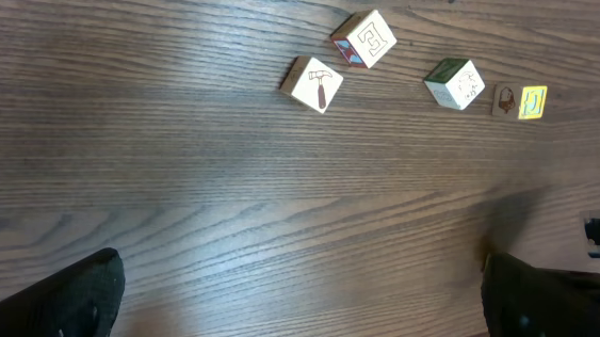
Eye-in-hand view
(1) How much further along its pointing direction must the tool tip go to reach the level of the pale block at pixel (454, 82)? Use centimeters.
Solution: It's 20.2 cm.
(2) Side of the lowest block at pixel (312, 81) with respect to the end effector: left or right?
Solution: I'm going with right.
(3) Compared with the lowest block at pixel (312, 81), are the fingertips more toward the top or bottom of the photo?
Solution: The fingertips are closer to the bottom edge than the lowest block at pixel (312, 81).
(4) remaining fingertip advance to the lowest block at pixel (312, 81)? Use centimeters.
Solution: Looks like 16.6 cm.
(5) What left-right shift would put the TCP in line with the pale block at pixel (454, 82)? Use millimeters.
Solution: That's 126 mm right.
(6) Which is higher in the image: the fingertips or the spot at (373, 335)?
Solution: The fingertips are higher in the image.
